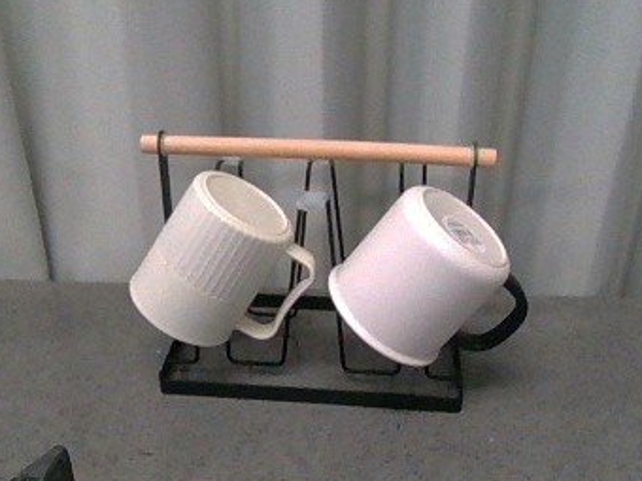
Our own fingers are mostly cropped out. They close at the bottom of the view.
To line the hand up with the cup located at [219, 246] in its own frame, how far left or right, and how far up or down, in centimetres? Move the gripper 6.5 cm left and 14.4 cm down.
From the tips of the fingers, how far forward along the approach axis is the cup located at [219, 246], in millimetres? 359 mm.
